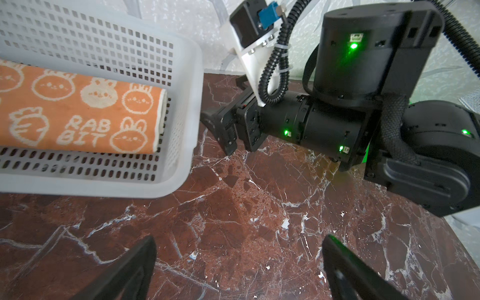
In the picture, do the jaws of the gripper sit to the left or to the right of the orange towel at (62, 110)? Answer: right
Tell me: left or right, which way does the white basket at (74, 36) have to move in this photo to be in line with the gripper? Answer: right
To put the white basket at (74, 36) at the orange towel at (62, 110), which way in the frame must it move? Answer with up or down. Answer: down
